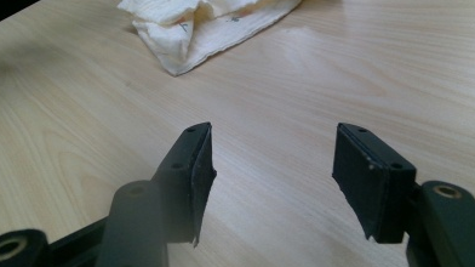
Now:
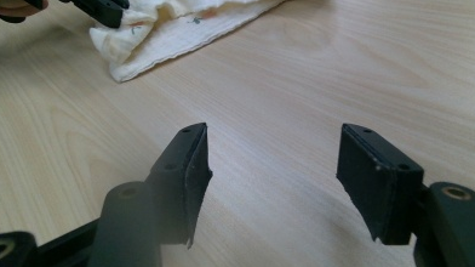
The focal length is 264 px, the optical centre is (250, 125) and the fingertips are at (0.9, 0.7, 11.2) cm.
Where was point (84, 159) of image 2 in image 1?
[75, 176]
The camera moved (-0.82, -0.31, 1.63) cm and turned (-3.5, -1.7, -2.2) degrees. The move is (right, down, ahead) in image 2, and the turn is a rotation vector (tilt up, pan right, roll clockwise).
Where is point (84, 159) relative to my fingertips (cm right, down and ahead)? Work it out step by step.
Same point in image 1: (75, 176)
Lens distortion: small
Corrected for the turn = (75, 176) rotated by (3.5, 1.7, 2.2) degrees = (86, 152)
Parallax in y = 152 - 159 = -7 px, too small to triangulate
Depth ≈ 18.1 cm
Right of the camera = (x - centre x) · depth / focal length = (84 - 250) · 18.1 / 264 = -11.4 cm
Down from the camera = (y - centre y) · depth / focal length = (159 - 125) · 18.1 / 264 = 2.3 cm
Offset = (right, down, depth) - fingertips = (-11.4, 2.3, 18.1) - (0.9, 0.7, 11.2) = (-12.3, 1.6, 6.9) cm
Between the fingers? no
